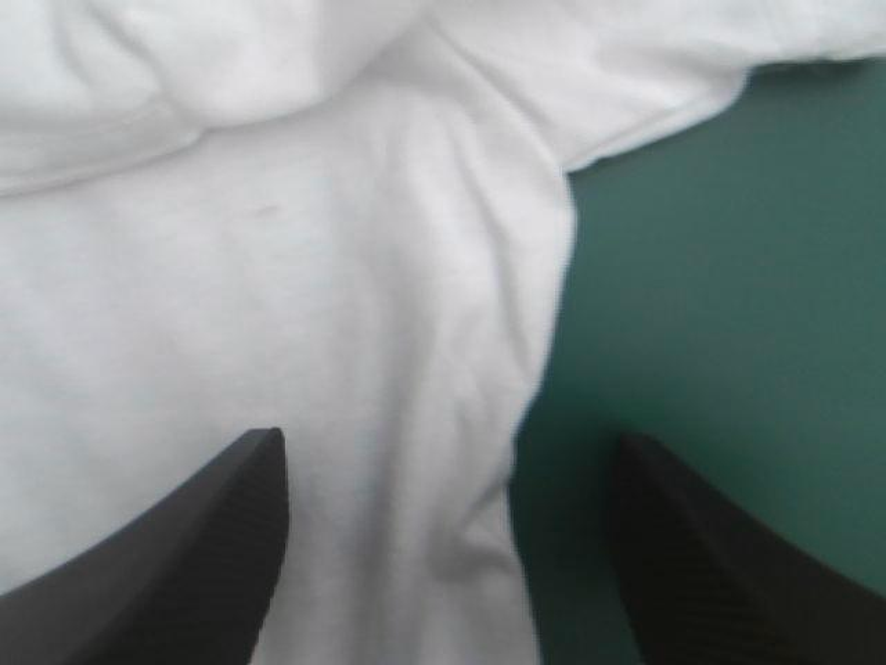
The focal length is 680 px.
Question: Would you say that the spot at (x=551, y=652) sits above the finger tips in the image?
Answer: Nope.

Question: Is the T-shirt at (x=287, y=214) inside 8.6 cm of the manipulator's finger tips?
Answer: Yep.

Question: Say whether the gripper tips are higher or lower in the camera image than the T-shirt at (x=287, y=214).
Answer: Lower.

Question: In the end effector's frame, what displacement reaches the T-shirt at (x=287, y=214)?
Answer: Left by 2.9 cm, up by 4.5 cm, forward by 1.5 cm.

